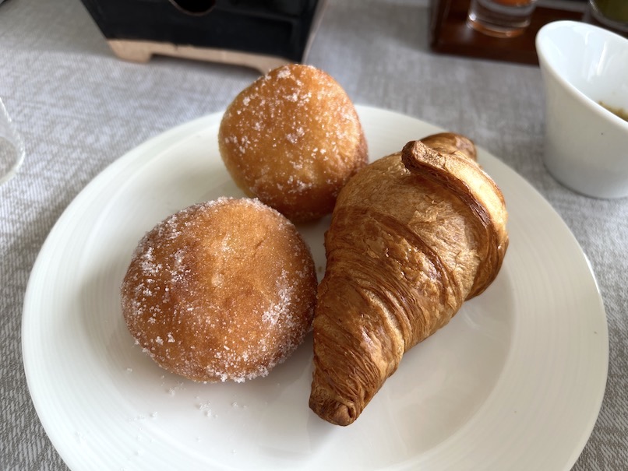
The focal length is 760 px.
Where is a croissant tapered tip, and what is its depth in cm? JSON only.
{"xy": [333, 409], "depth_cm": 27.2}
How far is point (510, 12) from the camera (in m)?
0.48
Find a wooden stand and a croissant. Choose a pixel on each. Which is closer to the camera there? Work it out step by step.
Wooden stand: at (192, 53), depth ≈ 46.0 cm
Croissant: at (400, 266), depth ≈ 28.1 cm
Compare the depths: 28.1 < 46.0
Answer: croissant
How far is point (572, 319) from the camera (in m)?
0.31
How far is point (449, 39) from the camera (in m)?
0.50
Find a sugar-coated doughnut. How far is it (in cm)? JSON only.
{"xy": [220, 291], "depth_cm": 28.2}
